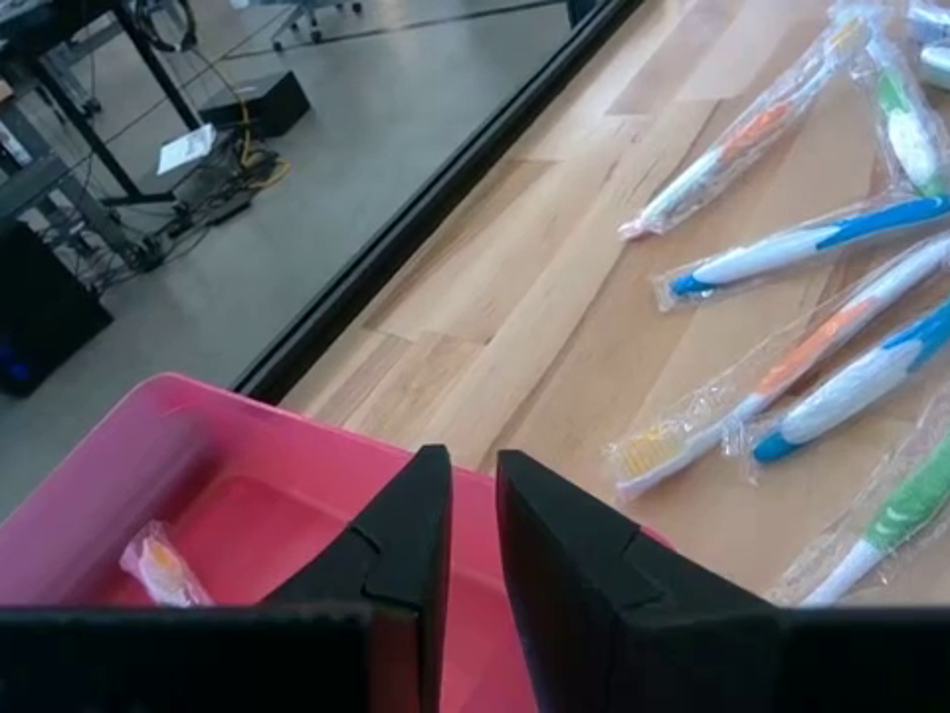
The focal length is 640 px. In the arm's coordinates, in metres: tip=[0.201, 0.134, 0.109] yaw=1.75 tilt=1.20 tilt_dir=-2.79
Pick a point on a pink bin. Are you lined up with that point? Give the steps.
Pink bin: at (92, 555)
Spot straight below the gripper: (605, 695)
Gap right in the picture ≈ -0.208 m
Gap up in the picture ≈ 0.080 m
Picture right, in the arm's axes = (cos(yaw), sin(yaw)) = (cos(1.75), sin(1.75)) = (-0.178, 0.984)
Picture up, in the arm's axes = (-sin(yaw), cos(yaw)) = (-0.984, -0.178)
Move = gap right × picture right + gap up × picture up = -0.208 × (-0.178, 0.984) + 0.080 × (-0.984, -0.178) = (-0.042, -0.219) m
New position = tip + move = (0.201, 0.134) + (-0.042, -0.219) = (0.159, -0.085) m
Length of the move = √((-0.042)² + (-0.219)²) = 0.223 m
Lined up (within 0.02 m)? 0.223 ≥ 0.02, so no
